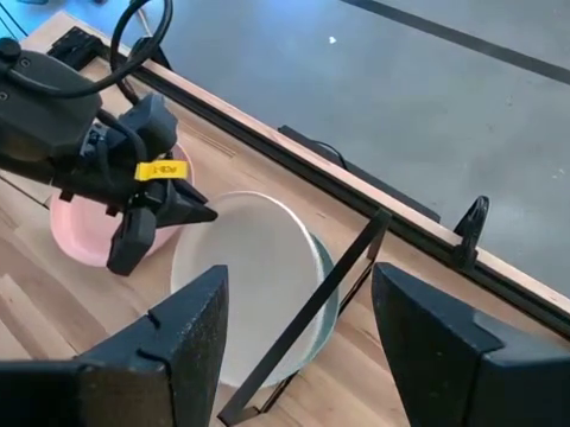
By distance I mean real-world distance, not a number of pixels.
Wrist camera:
distance between the spot at (112, 179) and the spot at (63, 180) = 4 centimetres
the spot at (112, 179) camera distance = 32 centimetres
camera-to-spot at (434, 342) distance = 7 centimetres
distant one of the spot at (409, 193), the spot at (381, 87) = the spot at (381, 87)
depth at the spot at (460, 380) = 7 centimetres
Distance (the spot at (551, 155), the spot at (409, 193)) = 56 centimetres
